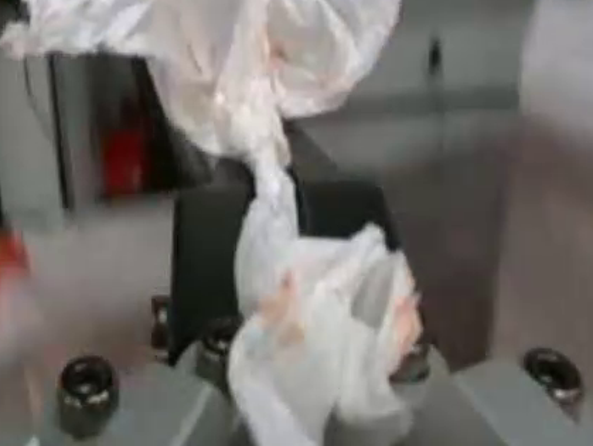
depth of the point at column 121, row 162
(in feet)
About 8.9 feet.
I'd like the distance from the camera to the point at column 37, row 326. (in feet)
About 0.7 feet.
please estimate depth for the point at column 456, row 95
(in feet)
About 9.9 feet.
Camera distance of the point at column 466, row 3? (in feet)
About 9.5 feet.
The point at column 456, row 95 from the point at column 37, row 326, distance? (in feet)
About 9.6 feet.
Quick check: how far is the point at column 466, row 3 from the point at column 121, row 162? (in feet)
About 4.9 feet.
